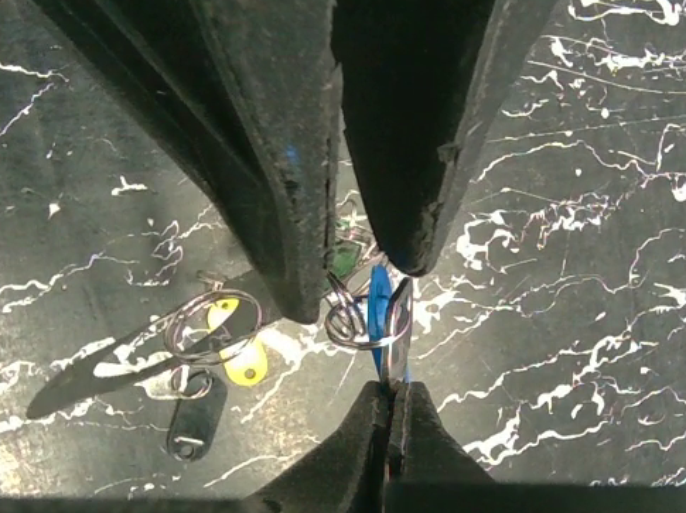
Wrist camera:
Report the distance the yellow-orange key lies ahead of the fingertips along the gripper's heading. (Unit: inches)
4.5
Relative to where the hand is now, is the yellow-orange key left or right?
left
